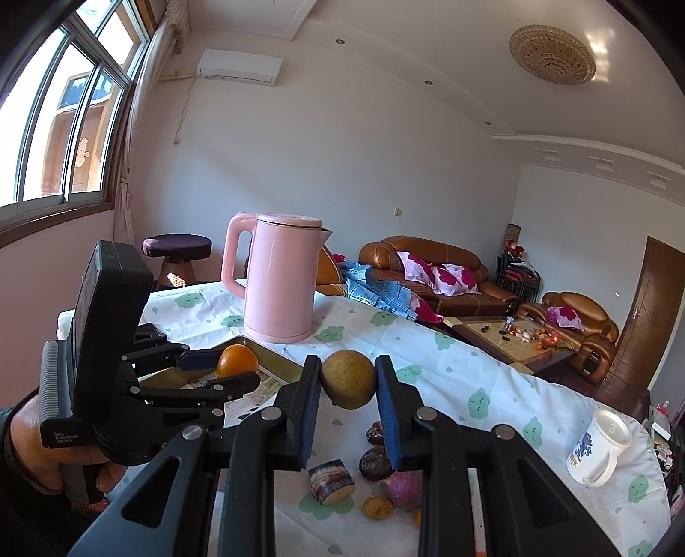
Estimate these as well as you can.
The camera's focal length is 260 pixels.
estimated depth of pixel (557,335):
1.538 metres.
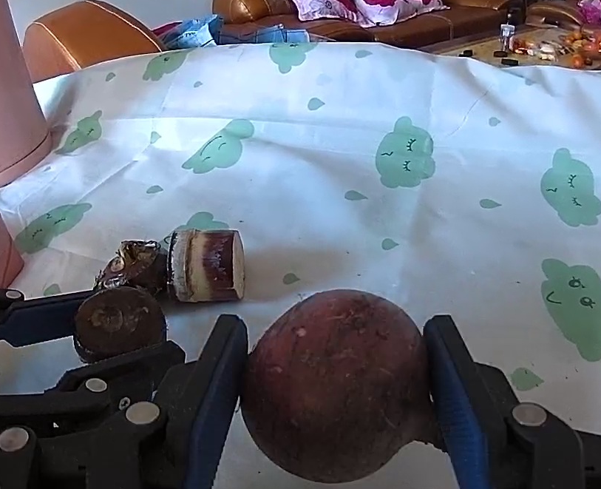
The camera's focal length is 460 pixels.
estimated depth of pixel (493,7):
2.687 metres.
